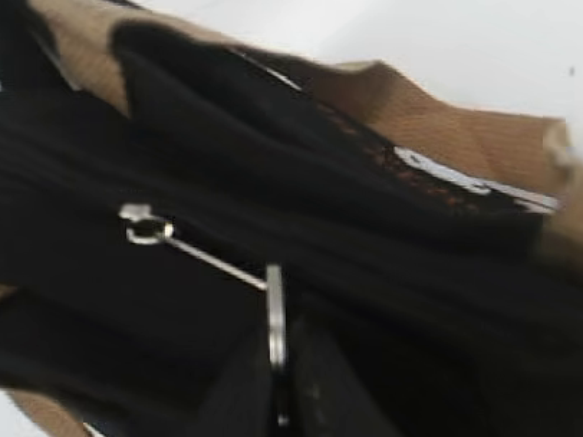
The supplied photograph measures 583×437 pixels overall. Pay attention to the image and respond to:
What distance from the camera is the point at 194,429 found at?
8.5 cm

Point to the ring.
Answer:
(277, 302)

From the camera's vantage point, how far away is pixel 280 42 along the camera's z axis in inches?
13.85

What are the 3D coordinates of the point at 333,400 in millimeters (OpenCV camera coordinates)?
(6, 24, 91)

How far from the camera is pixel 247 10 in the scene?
365 millimetres

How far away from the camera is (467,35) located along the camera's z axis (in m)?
0.320

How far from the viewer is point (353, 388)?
0.311 ft

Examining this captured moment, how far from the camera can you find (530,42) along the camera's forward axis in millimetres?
308

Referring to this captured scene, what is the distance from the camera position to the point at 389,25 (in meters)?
0.335

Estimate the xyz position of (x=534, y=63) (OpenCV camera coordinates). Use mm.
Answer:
(104, -66, 305)

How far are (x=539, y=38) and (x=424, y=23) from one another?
52mm

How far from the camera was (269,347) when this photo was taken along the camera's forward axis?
107 millimetres
